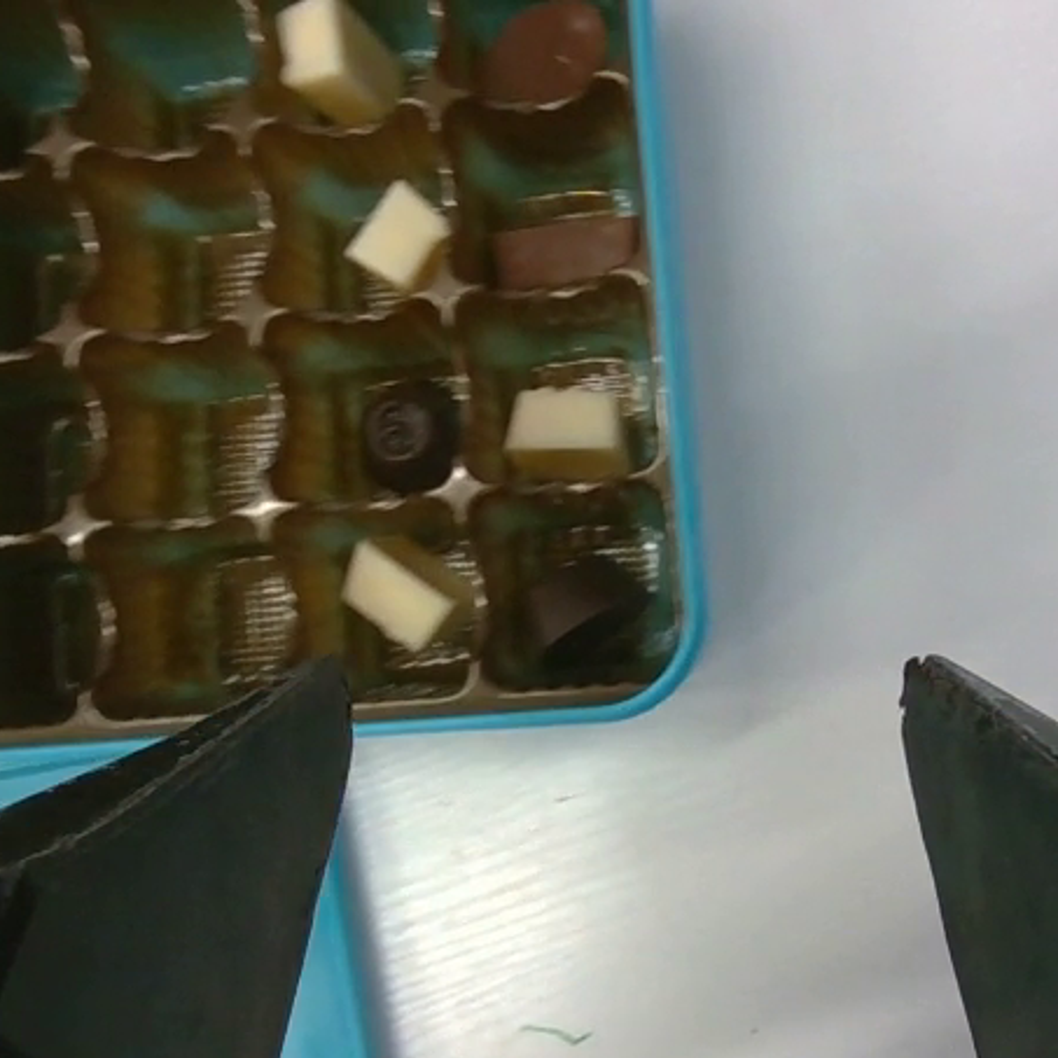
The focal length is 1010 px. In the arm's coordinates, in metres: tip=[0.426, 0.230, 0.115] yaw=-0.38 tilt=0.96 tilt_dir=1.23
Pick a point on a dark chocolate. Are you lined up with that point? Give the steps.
Dark chocolate: pixel (585, 601)
Going straight down, the gripper lands at: (648, 663)
Offset right in the image ≈ -0.014 m
Offset up in the image ≈ 0.014 m
Image right, in the arm's axes = (cos(yaw), sin(yaw)) = (cos(-0.38), sin(-0.38)) = (0.929, -0.371)
Image up, in the arm's axes = (-sin(yaw), cos(yaw)) = (0.371, 0.929)
Move = offset right × image right + offset up × image up = -0.014 × (0.929, -0.371) + 0.014 × (0.371, 0.929) = (-0.008, 0.018) m
Target = tip + move = (0.426, 0.230) + (-0.008, 0.018) = (0.418, 0.248) m
Distance to move = √((-0.008)² + 0.018²) = 0.01970 m
Lined up (within 0.02 m)? 0.01970 < 0.02, so yes
